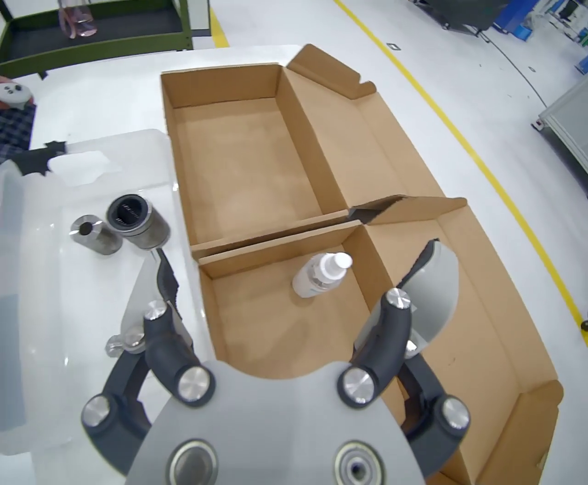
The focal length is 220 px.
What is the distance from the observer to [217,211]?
34.3 centimetres

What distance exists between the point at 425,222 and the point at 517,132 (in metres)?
2.580

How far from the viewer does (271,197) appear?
0.364 meters

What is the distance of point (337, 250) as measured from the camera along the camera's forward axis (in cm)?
34.4

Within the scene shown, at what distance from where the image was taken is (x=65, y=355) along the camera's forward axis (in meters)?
0.249

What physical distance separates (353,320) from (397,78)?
85.46 inches

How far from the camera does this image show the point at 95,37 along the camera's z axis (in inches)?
29.28

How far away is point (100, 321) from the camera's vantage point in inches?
10.59

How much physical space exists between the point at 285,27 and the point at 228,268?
92.77 inches

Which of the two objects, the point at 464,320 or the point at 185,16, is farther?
the point at 185,16

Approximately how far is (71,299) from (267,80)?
0.477 meters

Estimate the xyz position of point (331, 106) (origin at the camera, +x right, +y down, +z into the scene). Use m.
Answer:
(0.091, -0.249, 0.424)

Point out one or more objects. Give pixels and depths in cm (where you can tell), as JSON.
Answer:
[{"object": "small bolt", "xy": [113, 346], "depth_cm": 22.0}, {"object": "black-cored bearing", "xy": [137, 220]}, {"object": "clear tray", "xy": [92, 160]}, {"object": "small metal cylinder", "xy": [94, 233], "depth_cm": 25.9}, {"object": "white bottle", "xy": [319, 276], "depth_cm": 21.5}]

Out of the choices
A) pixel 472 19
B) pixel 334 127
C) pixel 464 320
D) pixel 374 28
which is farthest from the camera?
pixel 472 19

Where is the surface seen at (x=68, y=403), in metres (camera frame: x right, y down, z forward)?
(-0.253, 0.199, 0.230)

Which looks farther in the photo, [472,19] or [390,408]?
[472,19]

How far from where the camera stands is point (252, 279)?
0.310m

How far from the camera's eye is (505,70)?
96.62 inches
